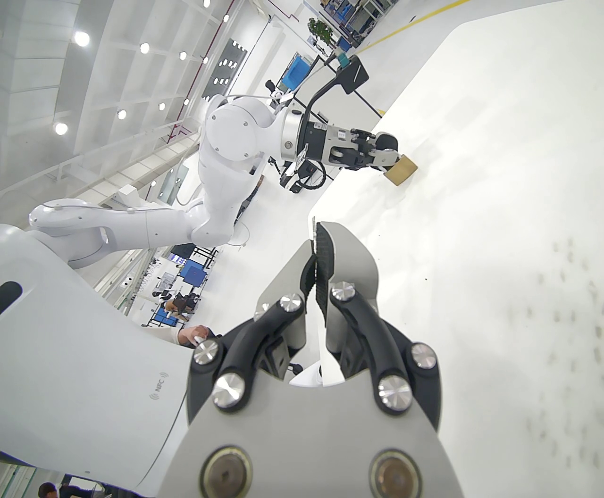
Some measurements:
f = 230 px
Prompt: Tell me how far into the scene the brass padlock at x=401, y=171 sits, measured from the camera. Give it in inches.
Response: Around 14.4 inches.

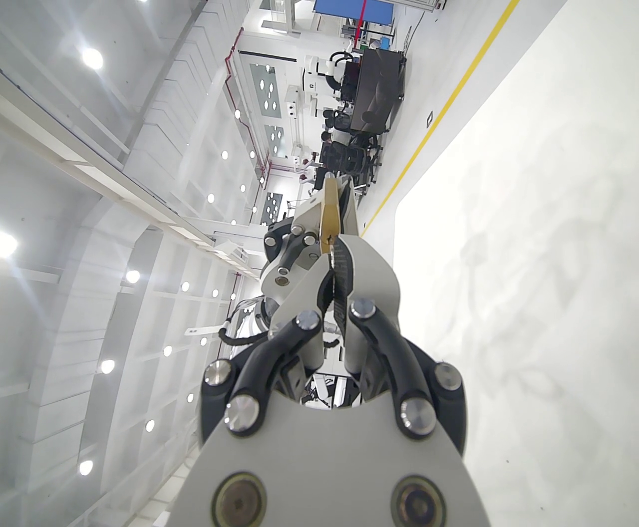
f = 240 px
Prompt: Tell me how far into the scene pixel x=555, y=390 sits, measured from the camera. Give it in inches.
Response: Around 6.8 inches.

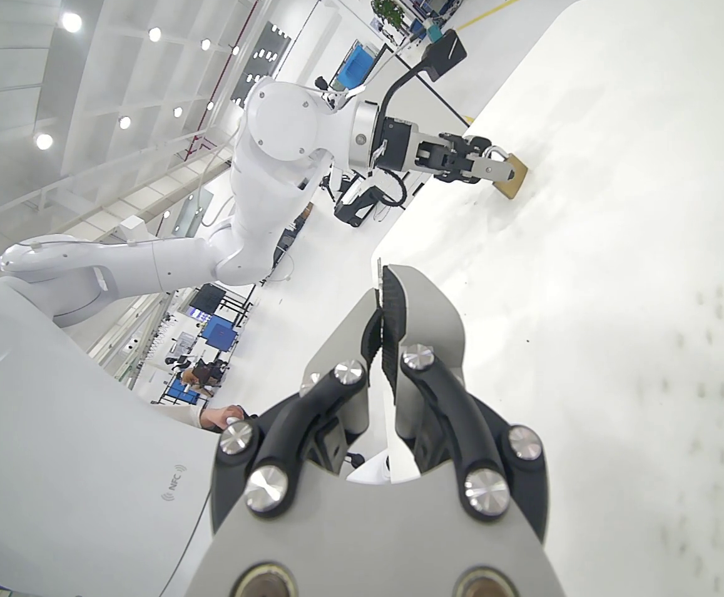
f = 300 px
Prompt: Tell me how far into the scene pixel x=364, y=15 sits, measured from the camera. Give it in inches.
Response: Around 188.7 inches.

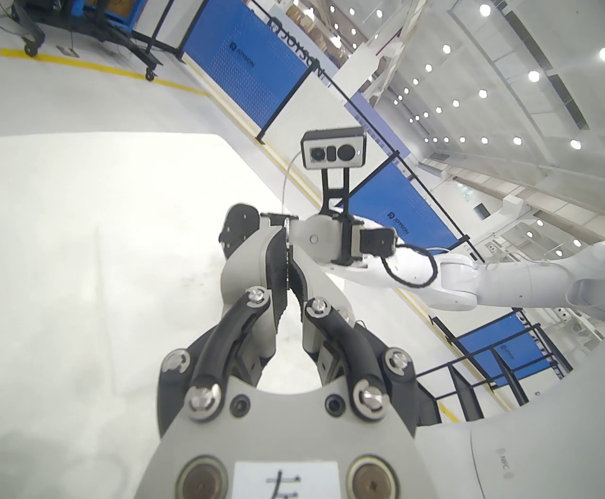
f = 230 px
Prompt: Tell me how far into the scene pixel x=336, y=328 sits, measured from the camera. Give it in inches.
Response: Around 3.1 inches.

